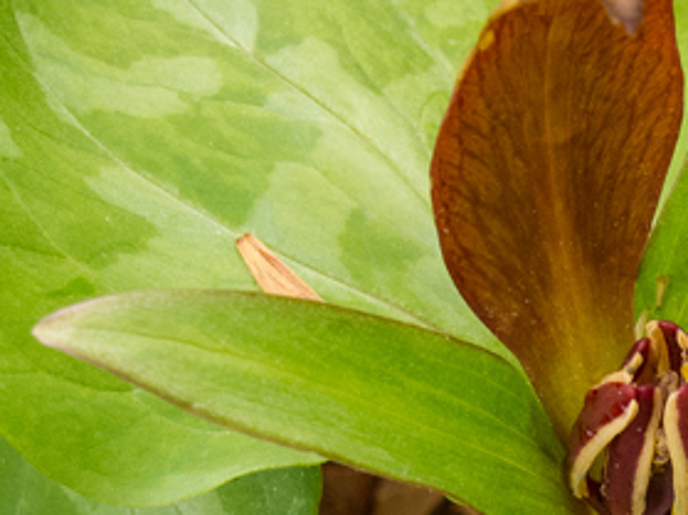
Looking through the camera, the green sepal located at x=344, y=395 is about 14.1 cm away.
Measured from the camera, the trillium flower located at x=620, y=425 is 15.0 cm away.
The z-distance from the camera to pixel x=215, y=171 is 17.3 cm.
